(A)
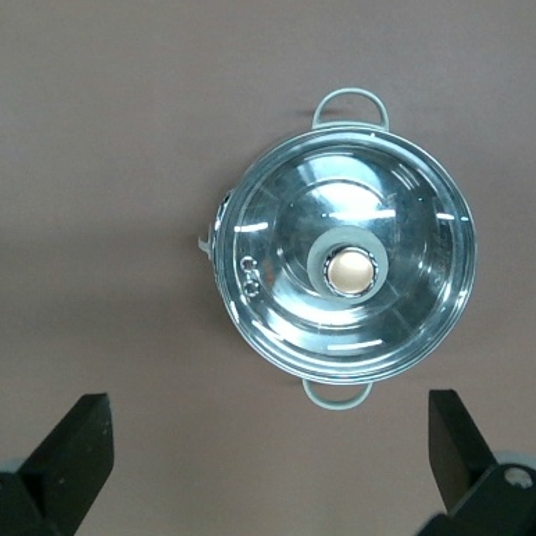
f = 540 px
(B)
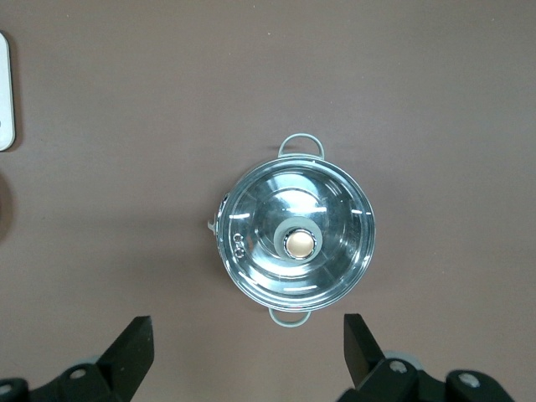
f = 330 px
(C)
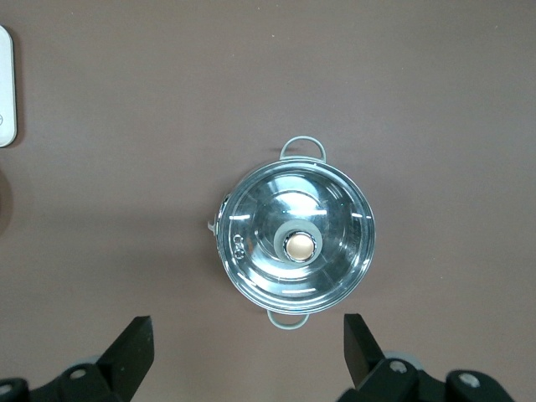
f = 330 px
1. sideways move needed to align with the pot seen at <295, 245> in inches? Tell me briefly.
1.9 in to the right.
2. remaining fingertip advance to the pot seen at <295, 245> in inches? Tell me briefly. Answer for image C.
About 11.1 in, forward only.
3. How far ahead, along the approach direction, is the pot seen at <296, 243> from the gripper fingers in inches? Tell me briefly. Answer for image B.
Roughly 11.1 in ahead of the tips.
